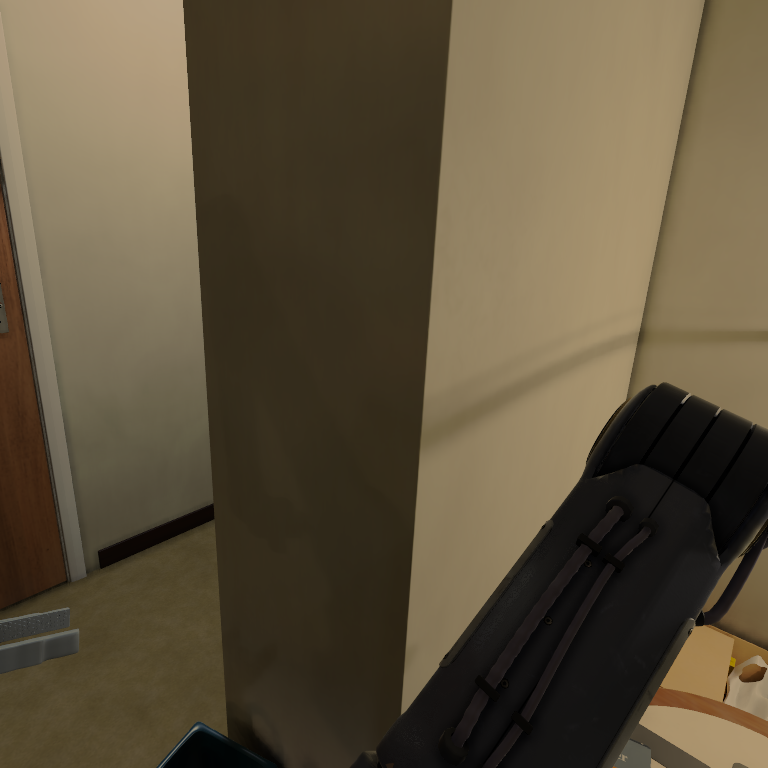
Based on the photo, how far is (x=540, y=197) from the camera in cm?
66.7

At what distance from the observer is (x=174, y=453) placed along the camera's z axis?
1967mm

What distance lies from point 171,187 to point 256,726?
5.521 feet

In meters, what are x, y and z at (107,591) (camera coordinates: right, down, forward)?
(-0.992, 0.745, 1.713)

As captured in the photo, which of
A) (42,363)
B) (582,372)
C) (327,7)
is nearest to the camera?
(327,7)

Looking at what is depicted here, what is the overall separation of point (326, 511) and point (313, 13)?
2.059 ft

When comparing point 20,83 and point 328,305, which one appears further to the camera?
point 20,83

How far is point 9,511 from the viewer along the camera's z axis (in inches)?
61.39

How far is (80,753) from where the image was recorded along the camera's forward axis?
1.18 meters

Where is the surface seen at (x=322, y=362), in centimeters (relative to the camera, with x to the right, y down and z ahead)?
(-8.3, -2.9, 64.4)

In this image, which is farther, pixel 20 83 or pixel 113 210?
pixel 113 210

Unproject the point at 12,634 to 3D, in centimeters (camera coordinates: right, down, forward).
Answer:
(-40.7, 27.4, 52.2)

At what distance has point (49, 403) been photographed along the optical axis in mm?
1568

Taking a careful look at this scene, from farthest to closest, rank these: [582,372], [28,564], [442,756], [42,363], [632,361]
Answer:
[28,564], [42,363], [632,361], [582,372], [442,756]

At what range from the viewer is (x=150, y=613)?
1.62m

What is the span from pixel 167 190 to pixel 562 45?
152.0 cm

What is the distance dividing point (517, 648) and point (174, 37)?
207.6cm

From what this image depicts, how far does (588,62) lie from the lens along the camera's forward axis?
694mm

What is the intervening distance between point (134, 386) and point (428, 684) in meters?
1.81

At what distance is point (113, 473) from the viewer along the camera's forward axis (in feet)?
5.88

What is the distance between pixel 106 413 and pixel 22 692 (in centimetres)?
85.0

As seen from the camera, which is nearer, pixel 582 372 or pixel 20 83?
pixel 582 372

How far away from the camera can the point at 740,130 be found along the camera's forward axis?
1121 mm
